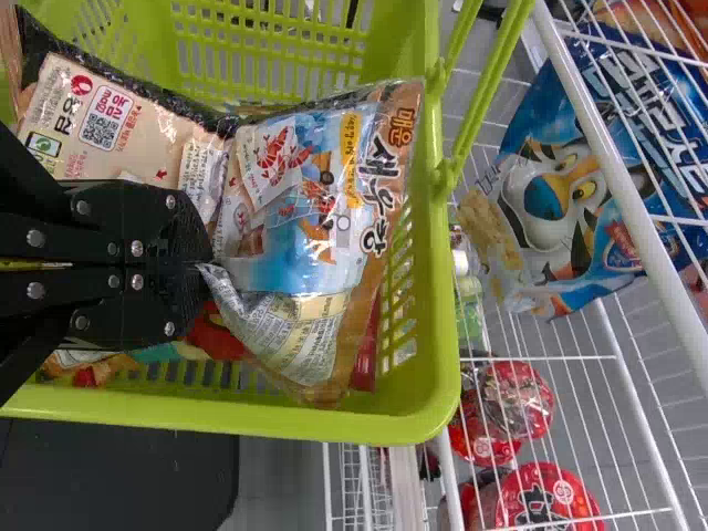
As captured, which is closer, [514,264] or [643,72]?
[643,72]

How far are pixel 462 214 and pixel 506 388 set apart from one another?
226 millimetres

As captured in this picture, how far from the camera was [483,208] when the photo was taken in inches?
20.62

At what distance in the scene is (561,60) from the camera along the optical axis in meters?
0.283

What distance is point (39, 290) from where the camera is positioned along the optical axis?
0.106 meters

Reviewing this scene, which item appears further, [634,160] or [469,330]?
[469,330]

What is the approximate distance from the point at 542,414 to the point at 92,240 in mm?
558

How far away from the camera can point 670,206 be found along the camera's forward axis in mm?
367

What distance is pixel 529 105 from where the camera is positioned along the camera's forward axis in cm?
49.1

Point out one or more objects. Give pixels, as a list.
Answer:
- basket (426, 376)
- shrimp snack bag (310, 210)

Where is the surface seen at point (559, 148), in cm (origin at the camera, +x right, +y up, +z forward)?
(20.8, 11.9, 45.0)

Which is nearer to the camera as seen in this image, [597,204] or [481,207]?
[597,204]

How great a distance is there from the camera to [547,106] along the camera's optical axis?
459mm

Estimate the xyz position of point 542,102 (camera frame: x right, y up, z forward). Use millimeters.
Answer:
(198, 173, 467)

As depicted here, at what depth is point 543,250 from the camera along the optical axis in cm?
45.5

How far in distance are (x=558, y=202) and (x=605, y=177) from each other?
21.0 centimetres

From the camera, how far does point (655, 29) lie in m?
0.401

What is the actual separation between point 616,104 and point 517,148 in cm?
11.3
